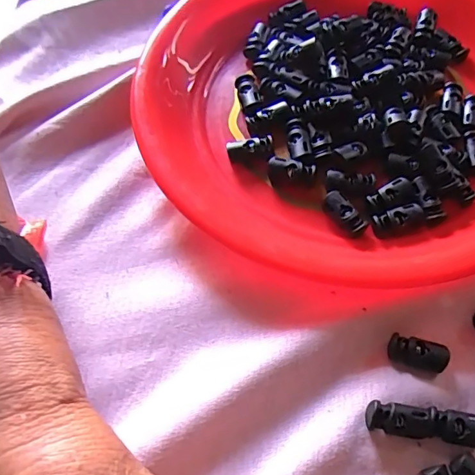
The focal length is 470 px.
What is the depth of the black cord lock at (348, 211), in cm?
25.5
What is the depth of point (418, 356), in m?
0.220
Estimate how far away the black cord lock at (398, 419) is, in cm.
20.7
